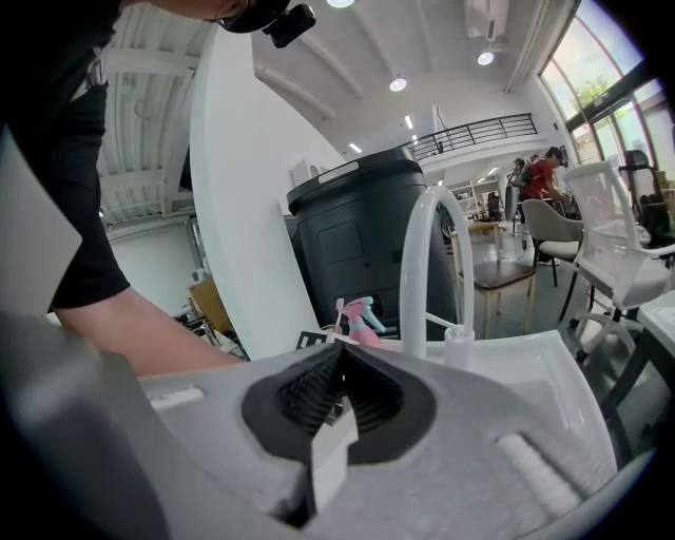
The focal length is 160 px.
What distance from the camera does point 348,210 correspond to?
0.508 metres

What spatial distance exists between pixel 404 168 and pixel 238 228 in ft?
1.762

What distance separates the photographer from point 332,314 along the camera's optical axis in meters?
0.634

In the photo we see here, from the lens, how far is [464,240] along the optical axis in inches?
7.31

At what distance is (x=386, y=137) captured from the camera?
4576 millimetres

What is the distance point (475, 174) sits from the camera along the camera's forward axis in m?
4.021

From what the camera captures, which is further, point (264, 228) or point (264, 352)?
point (264, 228)

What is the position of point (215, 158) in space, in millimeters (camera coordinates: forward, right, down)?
(352, -373, -328)

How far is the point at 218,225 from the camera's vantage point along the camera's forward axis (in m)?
0.367

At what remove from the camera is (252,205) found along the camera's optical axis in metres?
0.459

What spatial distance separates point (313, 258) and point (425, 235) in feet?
1.771

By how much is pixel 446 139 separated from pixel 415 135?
1106mm

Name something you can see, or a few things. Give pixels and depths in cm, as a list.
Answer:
- bottle (364, 336): 33.2 cm

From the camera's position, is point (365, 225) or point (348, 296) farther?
point (348, 296)

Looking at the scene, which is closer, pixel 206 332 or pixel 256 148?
pixel 256 148

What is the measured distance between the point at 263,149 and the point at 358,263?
22.57 inches

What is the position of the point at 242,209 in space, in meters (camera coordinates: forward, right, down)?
(0.428, -0.298, -0.178)

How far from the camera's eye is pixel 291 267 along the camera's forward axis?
56.4cm
